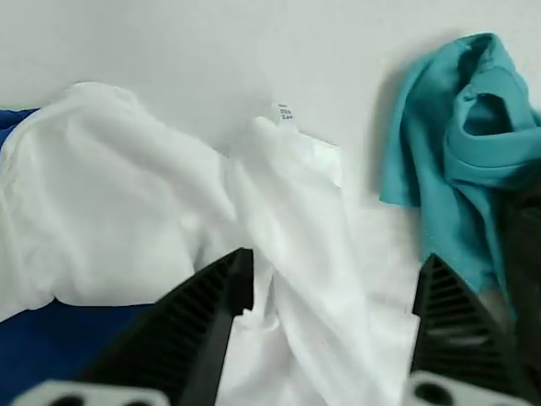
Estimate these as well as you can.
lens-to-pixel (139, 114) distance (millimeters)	254
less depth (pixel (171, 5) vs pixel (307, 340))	pixel (307, 340)
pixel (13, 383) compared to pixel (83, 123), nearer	pixel (13, 383)
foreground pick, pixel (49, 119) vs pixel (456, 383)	pixel (456, 383)
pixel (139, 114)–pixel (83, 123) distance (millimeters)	34
